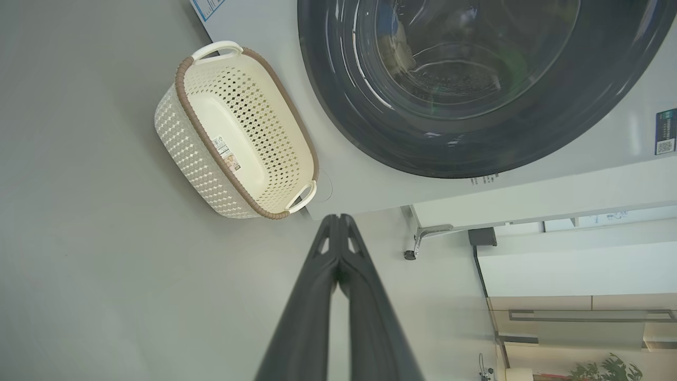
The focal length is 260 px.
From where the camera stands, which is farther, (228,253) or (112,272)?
(228,253)

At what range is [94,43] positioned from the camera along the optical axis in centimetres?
38.9

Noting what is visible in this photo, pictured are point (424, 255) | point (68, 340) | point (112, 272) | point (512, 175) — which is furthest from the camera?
point (424, 255)

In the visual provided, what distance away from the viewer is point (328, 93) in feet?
1.526

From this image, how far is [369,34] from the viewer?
17.87 inches

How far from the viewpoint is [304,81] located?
51.3 centimetres

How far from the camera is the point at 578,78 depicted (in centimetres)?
33.6

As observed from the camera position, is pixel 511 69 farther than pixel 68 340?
Yes

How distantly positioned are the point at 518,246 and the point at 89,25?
4.438 m

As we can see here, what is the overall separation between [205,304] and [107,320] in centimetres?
14.1

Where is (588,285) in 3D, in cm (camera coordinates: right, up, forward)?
(332.4, -133.5, 330.0)

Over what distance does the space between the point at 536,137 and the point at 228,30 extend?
0.598 metres

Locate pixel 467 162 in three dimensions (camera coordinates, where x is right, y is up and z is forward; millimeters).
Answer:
(220, 40, 439)

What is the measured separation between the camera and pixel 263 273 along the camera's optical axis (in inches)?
21.88

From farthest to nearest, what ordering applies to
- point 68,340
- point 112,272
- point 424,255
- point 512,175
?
point 424,255, point 512,175, point 112,272, point 68,340

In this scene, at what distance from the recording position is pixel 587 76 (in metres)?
0.329

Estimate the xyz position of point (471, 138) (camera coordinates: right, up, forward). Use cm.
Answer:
(22.2, 7.8, 43.0)

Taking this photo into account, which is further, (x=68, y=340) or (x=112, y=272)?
(x=112, y=272)

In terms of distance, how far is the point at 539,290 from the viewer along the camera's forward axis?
3.622 meters

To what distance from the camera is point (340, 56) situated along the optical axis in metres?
0.445

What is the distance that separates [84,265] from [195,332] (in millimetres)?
192

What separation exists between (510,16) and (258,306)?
67.4cm

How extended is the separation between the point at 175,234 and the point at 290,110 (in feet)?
1.052
